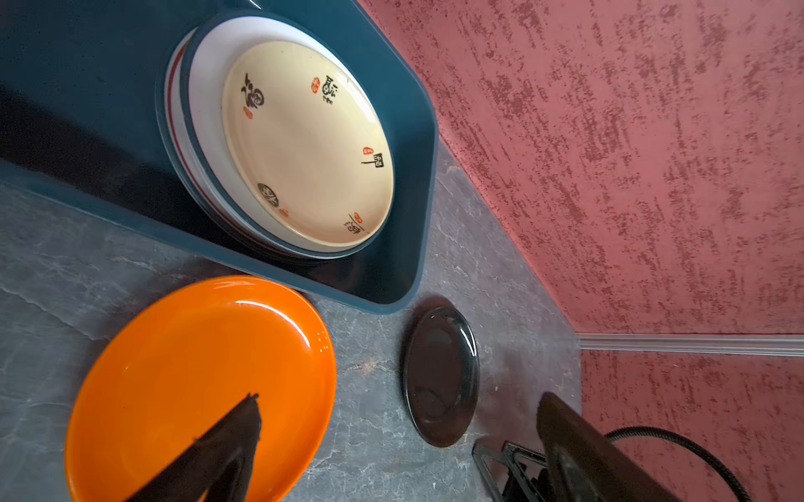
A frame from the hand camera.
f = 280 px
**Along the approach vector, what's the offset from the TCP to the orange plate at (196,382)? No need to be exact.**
66 millimeters

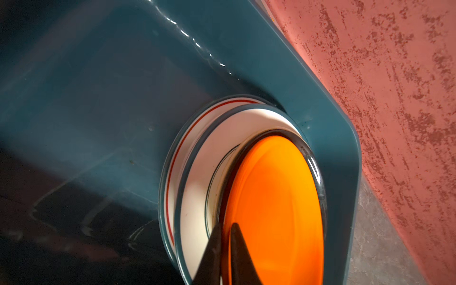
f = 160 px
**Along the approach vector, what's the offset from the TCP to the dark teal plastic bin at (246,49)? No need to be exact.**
132 millimeters

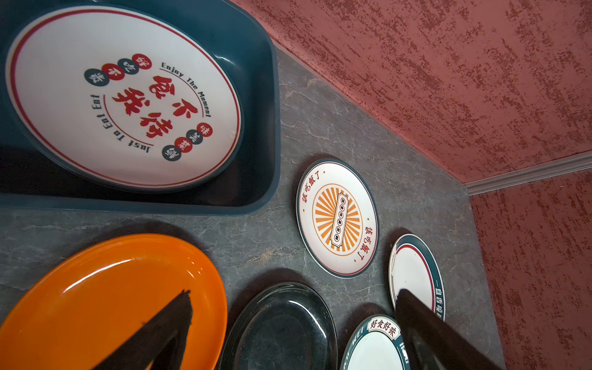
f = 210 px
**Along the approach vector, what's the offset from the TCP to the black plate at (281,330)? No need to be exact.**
87 millimeters

